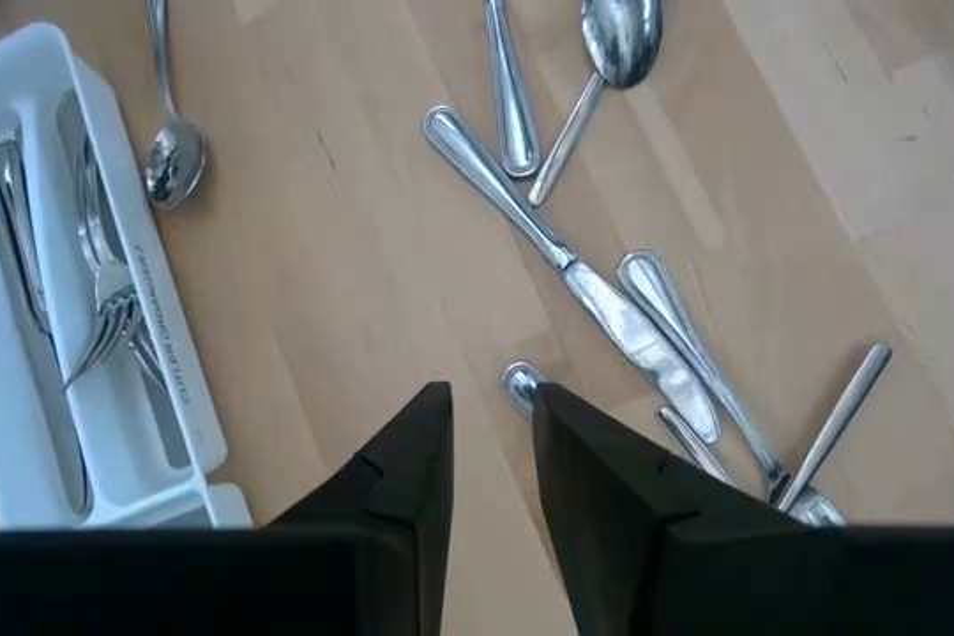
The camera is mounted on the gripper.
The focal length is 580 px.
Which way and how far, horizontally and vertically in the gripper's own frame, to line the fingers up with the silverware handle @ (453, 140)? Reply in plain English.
To center the silverware handle @ (453, 140) on the tool axis, the gripper moves 2 mm to the left and 37 mm up.

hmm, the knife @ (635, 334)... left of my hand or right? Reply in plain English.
That's right.

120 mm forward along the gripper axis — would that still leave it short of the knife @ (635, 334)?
yep

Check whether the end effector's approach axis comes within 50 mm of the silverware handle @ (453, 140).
yep

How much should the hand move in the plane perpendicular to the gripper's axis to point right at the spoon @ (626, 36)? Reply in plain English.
You'd go 85 mm to the right and 88 mm up.

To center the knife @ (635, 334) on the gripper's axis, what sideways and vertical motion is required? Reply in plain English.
In the tool frame, pointing the fingers straight at the knife @ (635, 334) calls for a shift of 86 mm to the right and 50 mm down.

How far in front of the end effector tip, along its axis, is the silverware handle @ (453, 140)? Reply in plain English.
226 mm.

